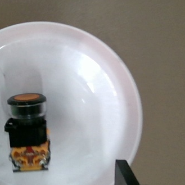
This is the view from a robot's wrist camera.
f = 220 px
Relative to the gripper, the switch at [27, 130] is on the left.
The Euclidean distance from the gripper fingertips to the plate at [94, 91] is 0.077 meters.
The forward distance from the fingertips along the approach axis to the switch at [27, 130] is 0.022 meters.
